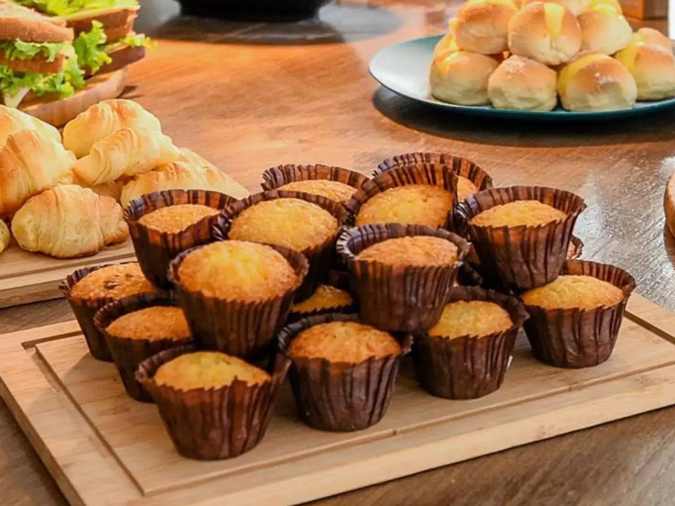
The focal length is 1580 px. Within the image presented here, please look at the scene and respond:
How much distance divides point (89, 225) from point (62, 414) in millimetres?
248

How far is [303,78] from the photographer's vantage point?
1.67 meters

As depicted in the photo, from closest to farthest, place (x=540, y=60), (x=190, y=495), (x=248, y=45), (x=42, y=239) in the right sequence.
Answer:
(x=190, y=495) < (x=42, y=239) < (x=540, y=60) < (x=248, y=45)

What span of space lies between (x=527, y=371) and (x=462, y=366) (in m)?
0.06

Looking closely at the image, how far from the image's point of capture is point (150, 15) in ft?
6.59

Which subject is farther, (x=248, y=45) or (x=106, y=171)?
(x=248, y=45)

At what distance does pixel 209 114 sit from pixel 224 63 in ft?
0.77

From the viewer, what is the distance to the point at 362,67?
1719 millimetres

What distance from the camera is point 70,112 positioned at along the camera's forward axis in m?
1.50

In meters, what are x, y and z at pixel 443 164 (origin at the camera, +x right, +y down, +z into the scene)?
(0.06, -0.05, 0.94)

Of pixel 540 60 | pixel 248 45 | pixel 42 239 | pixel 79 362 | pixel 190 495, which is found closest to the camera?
pixel 190 495

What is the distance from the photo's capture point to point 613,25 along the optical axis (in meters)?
1.43

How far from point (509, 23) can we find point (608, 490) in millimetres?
727

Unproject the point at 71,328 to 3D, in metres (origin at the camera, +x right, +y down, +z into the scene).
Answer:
(-0.16, 0.04, 0.95)

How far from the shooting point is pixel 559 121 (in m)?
1.46

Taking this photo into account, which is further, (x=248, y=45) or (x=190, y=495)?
(x=248, y=45)

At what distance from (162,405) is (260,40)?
1.14 meters

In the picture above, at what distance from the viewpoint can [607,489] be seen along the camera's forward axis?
78cm

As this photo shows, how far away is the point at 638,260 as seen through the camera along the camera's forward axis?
111 cm

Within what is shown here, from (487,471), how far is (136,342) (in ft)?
0.62

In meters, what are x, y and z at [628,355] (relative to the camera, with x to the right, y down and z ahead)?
(0.16, 0.06, 0.89)

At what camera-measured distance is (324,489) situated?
77 centimetres

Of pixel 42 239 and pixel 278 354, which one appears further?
pixel 42 239
